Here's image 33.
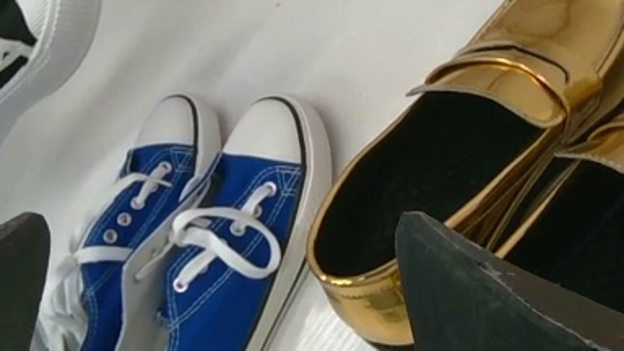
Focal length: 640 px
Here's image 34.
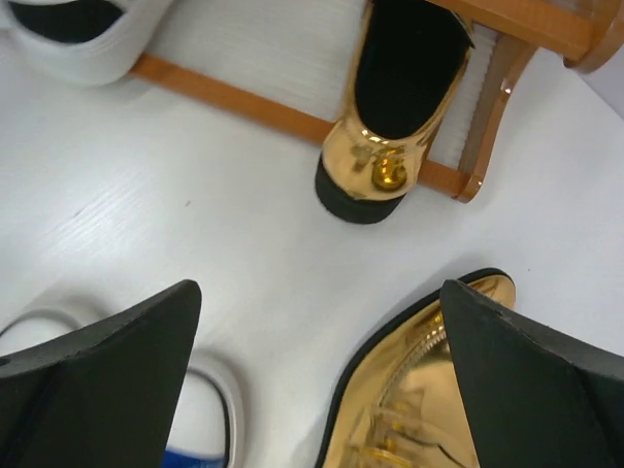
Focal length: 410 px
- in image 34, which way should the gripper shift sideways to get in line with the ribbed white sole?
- left
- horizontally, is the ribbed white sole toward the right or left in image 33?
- left
